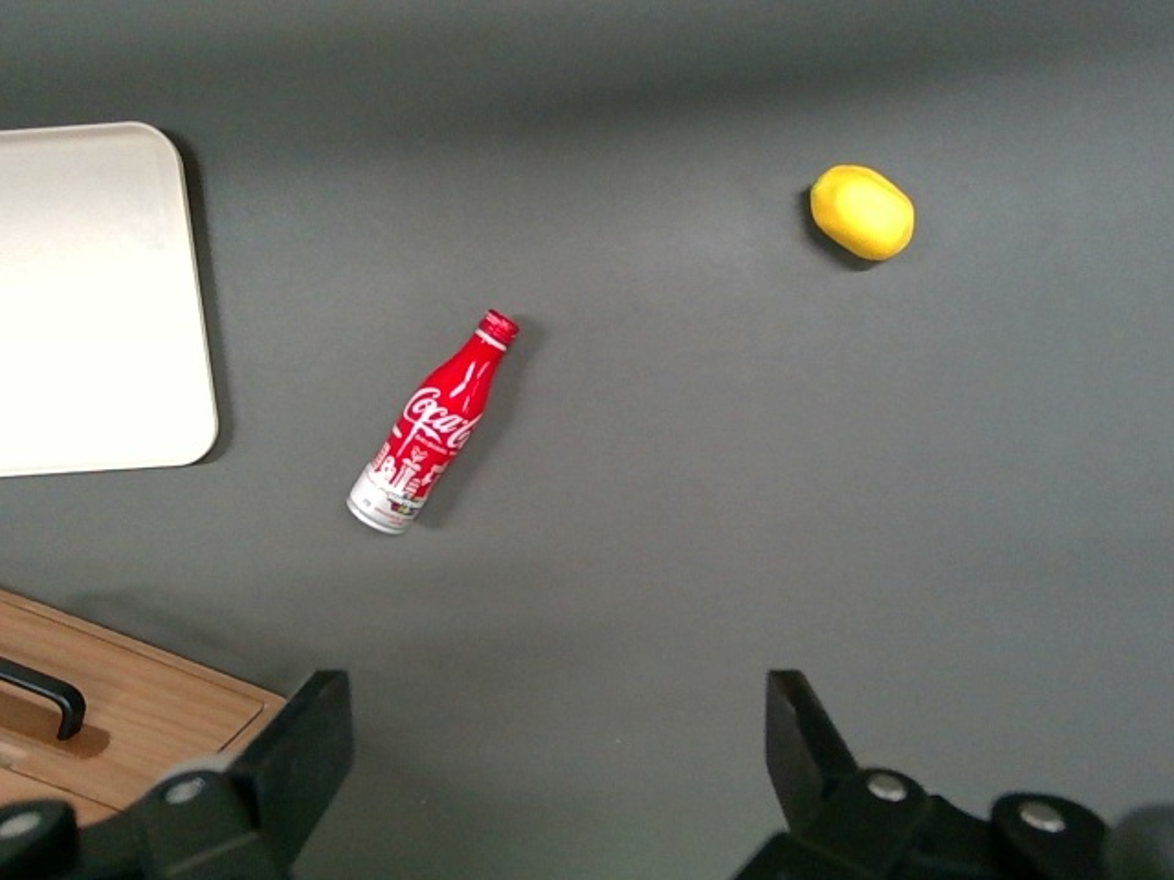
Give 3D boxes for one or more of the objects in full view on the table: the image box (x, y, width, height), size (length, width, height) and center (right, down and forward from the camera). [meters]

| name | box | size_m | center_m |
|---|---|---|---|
| yellow lemon | [811, 165, 104, 95] | [0.079, 0.054, 0.039] | [0.202, -0.168, 0.524] |
| red coca-cola bottle | [347, 310, 172, 224] | [0.194, 0.052, 0.036] | [-0.115, -0.012, 0.553] |

